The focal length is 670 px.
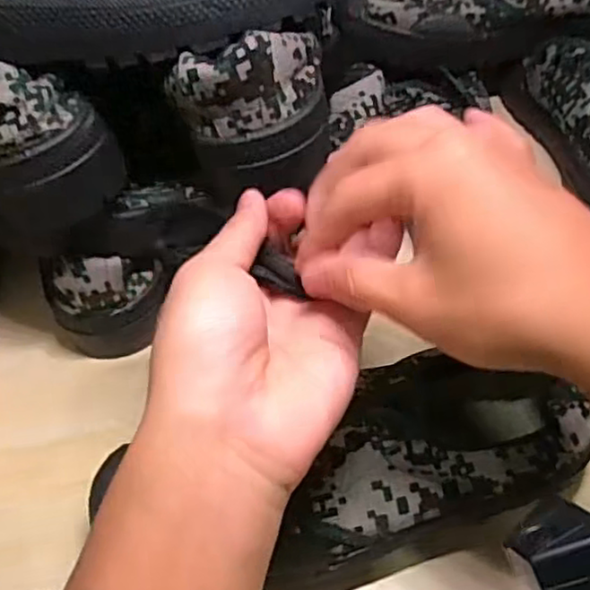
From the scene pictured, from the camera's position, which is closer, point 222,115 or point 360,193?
point 360,193

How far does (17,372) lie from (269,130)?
0.236 metres

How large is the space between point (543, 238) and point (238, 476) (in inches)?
4.93

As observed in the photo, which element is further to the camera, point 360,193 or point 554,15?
point 554,15

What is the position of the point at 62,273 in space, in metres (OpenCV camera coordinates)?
(-0.131, -0.012, 0.386)

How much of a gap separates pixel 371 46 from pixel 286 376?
350 millimetres

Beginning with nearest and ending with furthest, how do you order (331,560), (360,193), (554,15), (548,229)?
(548,229), (360,193), (331,560), (554,15)

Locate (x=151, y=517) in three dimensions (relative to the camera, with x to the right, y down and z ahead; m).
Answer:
(-0.046, 0.072, 0.214)

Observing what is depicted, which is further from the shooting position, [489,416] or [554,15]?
[554,15]

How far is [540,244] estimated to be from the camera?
0.670 ft

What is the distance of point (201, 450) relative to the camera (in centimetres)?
22.1

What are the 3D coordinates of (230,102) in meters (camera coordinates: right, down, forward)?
(-0.029, -0.088, 0.317)

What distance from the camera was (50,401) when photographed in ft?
1.391

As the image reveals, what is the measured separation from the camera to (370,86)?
15.34 inches

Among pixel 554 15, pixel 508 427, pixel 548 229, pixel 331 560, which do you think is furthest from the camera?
pixel 554 15

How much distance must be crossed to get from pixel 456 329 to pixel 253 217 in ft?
0.353

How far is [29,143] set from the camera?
0.315 meters

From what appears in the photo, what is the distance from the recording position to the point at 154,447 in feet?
0.723

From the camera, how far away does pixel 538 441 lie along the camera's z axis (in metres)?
0.308

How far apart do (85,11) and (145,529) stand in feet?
0.734

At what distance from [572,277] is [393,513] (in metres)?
0.156

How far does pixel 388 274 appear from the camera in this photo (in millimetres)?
237

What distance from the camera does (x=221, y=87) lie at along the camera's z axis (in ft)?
1.022
